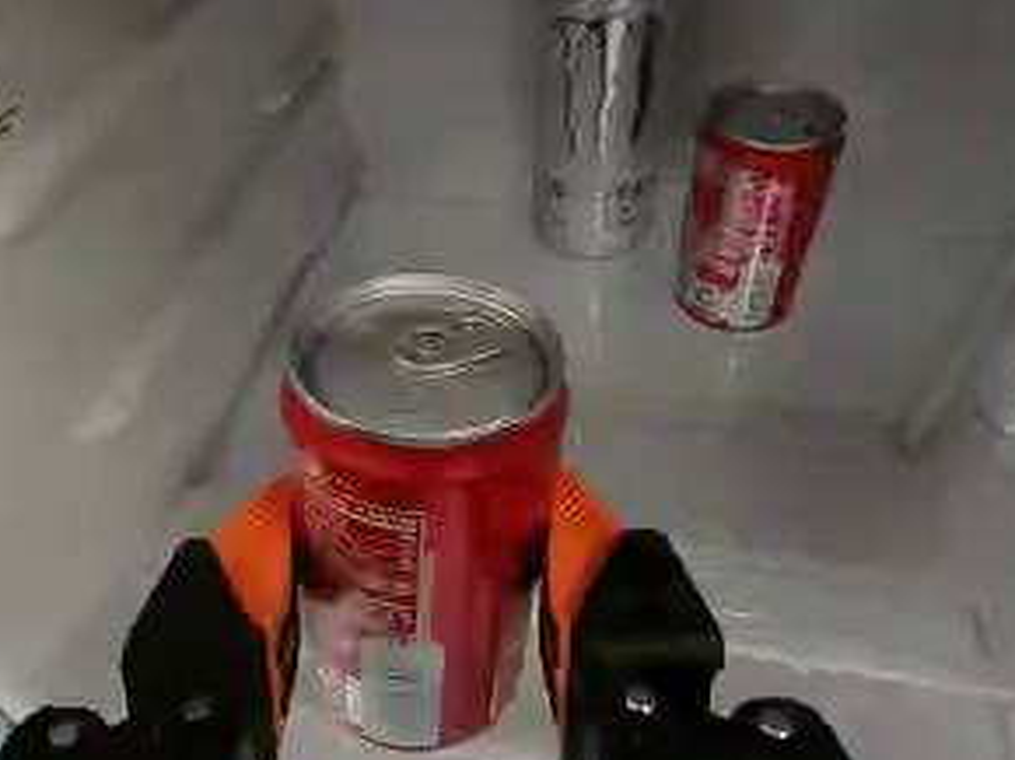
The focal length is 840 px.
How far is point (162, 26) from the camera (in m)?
0.30
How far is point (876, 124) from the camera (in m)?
0.42
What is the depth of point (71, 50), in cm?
25.2
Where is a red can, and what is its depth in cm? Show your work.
Pixel: (775, 141)
Edge pixels: (713, 323), (786, 89)
Span in the image = √((786 − 713)² + (323 − 89)²) = 245 px
Real span ≈ 10.5 cm
Distance = focal length × real span ÷ span in the image = 840 × 10.5 ÷ 245 = 36.0 cm
